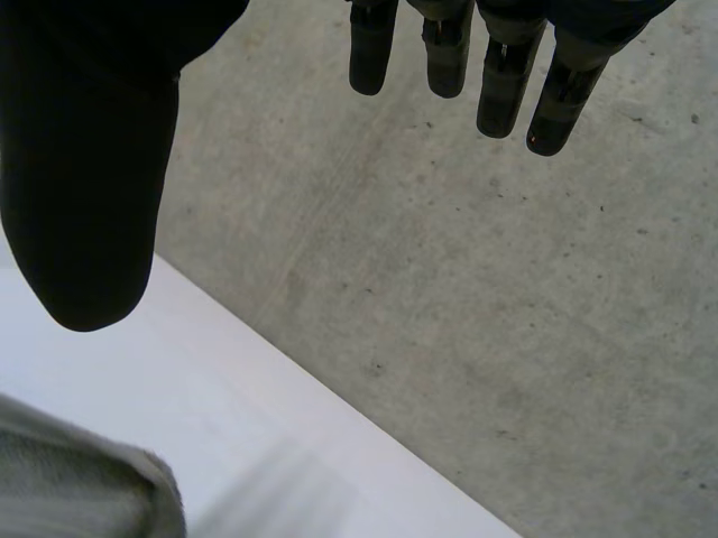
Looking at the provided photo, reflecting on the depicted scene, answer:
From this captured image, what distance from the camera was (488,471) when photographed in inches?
25.38

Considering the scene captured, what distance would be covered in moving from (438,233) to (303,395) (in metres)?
0.310

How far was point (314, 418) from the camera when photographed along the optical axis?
2.035 feet

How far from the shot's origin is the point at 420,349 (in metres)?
0.667

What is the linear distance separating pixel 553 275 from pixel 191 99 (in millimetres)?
656

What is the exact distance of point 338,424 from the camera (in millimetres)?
641

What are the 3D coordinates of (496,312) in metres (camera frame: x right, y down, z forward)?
(0.202, 0.067, 0.633)

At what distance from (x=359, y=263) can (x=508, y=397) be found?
0.293 m

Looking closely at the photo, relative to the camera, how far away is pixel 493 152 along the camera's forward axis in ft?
2.056

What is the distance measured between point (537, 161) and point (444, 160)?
12.8 centimetres

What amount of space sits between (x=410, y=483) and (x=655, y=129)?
0.573 meters

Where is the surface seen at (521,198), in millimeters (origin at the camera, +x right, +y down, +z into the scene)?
(232, -93, 618)

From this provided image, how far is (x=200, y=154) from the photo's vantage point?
2.509ft

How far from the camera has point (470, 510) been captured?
616mm

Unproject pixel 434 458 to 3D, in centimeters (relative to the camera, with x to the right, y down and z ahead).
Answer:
(12.0, 29.3, 66.6)

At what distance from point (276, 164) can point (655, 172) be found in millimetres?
543

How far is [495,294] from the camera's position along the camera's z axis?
63.3 cm

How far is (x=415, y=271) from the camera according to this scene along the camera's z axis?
665mm
